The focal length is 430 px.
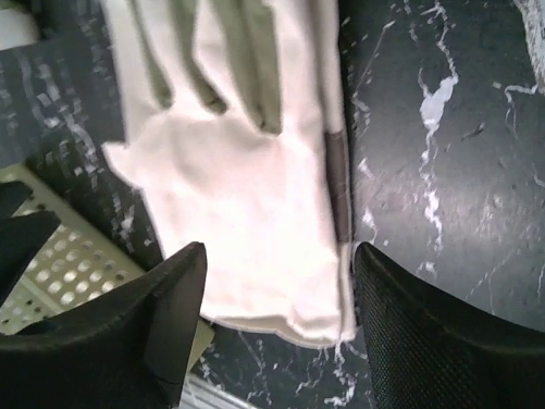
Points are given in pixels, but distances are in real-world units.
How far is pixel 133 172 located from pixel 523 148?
0.22 metres

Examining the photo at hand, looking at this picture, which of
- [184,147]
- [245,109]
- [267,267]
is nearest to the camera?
[245,109]

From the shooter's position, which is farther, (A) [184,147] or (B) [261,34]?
(A) [184,147]

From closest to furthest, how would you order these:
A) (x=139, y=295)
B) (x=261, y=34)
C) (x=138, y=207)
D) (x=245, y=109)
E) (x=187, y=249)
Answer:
1. (x=139, y=295)
2. (x=187, y=249)
3. (x=261, y=34)
4. (x=245, y=109)
5. (x=138, y=207)

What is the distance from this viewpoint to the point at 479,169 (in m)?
0.20

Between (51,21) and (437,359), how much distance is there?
0.34 meters

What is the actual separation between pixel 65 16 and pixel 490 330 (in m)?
0.32

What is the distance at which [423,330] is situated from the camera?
76mm

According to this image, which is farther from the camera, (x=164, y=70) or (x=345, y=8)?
(x=164, y=70)

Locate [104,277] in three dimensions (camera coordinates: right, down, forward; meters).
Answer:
(-0.154, 0.068, 0.400)

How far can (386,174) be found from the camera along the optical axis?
230 mm

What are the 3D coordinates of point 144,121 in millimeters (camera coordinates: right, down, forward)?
(-77, -50, 257)

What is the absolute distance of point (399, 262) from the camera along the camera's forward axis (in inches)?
10.13

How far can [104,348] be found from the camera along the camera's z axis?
0.07 metres

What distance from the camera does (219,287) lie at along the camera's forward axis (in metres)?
0.31

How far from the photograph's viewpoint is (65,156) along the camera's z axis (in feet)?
1.28

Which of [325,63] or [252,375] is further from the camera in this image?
[252,375]

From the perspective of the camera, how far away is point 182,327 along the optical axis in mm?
115

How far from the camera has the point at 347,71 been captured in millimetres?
210

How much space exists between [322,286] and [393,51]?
0.15m

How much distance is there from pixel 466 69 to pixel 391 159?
5.9 cm

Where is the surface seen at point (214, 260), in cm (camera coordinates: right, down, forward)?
(-3.9, 3.8, 29.2)

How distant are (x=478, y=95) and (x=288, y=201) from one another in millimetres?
111
